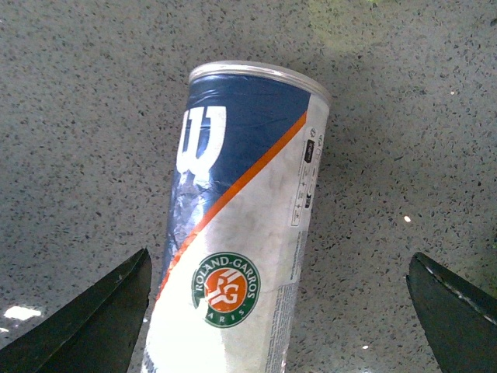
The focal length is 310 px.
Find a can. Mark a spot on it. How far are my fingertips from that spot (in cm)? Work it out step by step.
Where the fingertips would meet: pixel (273, 259), depth ≈ 10.0 cm
Can: pixel (256, 116), depth ≈ 12.4 cm
Forward = object depth − fingertip depth = 12.4 − 10.0 = 2.4 cm
Right of the fingertips ≈ -0.5 cm
Down from the fingertips ≈ -5.2 cm
Total distance = √(forward² + right² + down²) = √(2.4² + (-0.5)² + (-5.2)²) = 5.7 cm
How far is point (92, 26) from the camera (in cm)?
21.1
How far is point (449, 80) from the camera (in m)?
0.19
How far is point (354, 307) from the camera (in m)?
0.19
